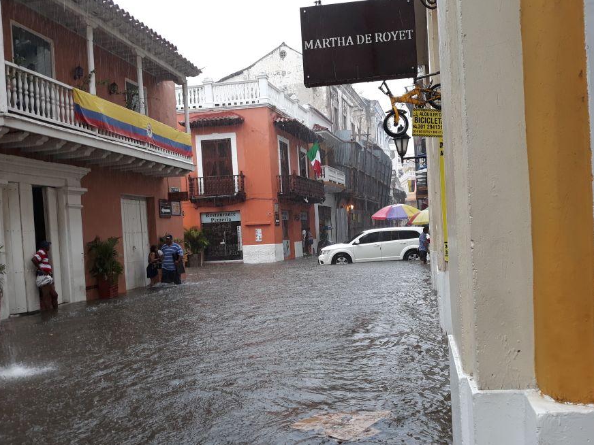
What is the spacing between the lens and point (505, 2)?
200 cm

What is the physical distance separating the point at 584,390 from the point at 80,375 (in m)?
5.49

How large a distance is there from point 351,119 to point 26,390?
4698 cm

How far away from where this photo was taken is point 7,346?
27.1ft

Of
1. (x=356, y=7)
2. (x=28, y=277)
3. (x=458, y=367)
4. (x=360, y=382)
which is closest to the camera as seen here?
(x=458, y=367)

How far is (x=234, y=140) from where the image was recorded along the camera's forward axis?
28.6 m

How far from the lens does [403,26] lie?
6.48m

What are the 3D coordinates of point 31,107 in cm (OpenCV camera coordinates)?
(-503, -219, 1123)

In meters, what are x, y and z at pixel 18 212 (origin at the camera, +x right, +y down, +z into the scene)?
(-5.75, -0.20, 12.18)

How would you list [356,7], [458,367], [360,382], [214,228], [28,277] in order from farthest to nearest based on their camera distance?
[214,228] → [28,277] → [356,7] → [360,382] → [458,367]

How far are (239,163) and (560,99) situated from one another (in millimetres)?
27320

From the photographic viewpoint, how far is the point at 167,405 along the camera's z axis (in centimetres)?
492

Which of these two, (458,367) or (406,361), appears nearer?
(458,367)

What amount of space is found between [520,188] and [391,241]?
2064 centimetres

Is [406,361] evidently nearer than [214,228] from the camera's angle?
Yes

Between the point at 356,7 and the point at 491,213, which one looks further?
the point at 356,7

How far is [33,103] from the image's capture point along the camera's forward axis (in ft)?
36.4

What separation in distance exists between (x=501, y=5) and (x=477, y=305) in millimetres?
1036

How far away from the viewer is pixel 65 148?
497 inches

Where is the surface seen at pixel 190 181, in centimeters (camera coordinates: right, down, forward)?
(-520, -201, 2872)

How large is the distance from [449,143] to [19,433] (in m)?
3.80

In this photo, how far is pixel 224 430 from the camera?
13.9 feet

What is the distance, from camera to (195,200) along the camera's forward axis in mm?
28415
